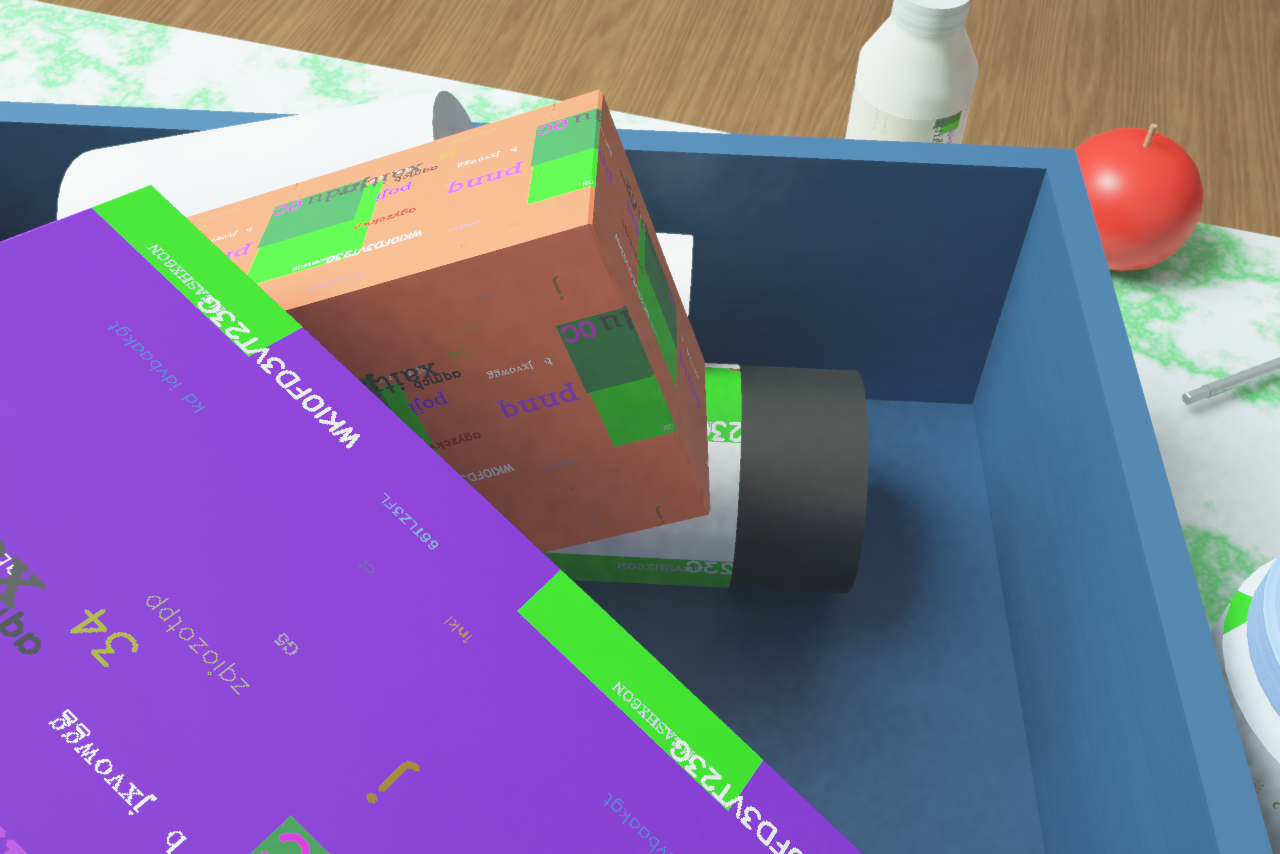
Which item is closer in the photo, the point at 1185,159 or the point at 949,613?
the point at 949,613

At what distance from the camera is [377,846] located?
20.4 centimetres

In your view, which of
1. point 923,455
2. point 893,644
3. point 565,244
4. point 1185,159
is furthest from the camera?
point 1185,159

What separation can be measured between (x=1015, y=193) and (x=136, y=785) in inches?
13.63

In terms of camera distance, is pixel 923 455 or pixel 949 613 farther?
pixel 923 455

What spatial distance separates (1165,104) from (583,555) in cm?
157.0

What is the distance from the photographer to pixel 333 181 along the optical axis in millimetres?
338

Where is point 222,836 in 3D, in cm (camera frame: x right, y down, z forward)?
(-6.2, 6.1, 19.4)

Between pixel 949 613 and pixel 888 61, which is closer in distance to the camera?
pixel 949 613

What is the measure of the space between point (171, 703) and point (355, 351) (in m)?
0.115

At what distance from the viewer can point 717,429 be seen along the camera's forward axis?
411 mm

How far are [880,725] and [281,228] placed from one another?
9.66 inches

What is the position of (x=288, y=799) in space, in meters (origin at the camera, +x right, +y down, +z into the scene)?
(-0.054, 0.058, 0.202)

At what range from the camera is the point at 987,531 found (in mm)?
480

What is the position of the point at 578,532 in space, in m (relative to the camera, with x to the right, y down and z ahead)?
(-0.016, 0.027, 0.337)

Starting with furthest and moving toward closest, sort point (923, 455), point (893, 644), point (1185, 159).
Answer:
point (1185, 159) > point (923, 455) > point (893, 644)

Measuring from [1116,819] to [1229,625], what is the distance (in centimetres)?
5.8

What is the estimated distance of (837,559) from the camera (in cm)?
41.6

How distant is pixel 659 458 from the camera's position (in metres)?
0.320

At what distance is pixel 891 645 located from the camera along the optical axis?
1.467 feet

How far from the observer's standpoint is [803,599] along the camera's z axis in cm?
45.9

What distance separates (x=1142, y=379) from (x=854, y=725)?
21.1cm

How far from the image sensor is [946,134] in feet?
1.800
